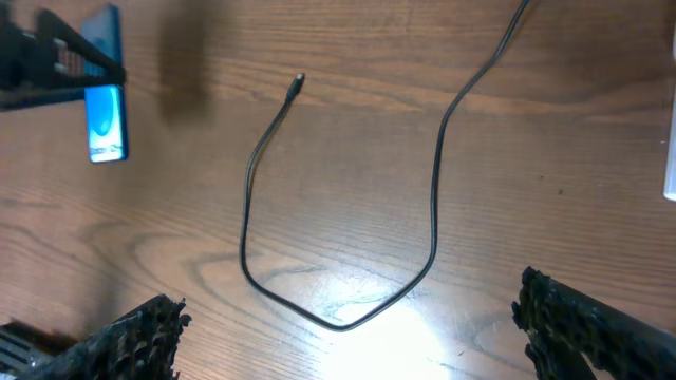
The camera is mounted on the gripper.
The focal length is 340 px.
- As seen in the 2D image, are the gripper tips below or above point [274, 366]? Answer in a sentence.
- In the 2D image, the gripper tips are above point [274, 366].
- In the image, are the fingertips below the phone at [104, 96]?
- Yes.
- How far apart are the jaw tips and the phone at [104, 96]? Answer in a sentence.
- The straight-line distance between the gripper tips and the phone at [104, 96] is 36.5 cm.
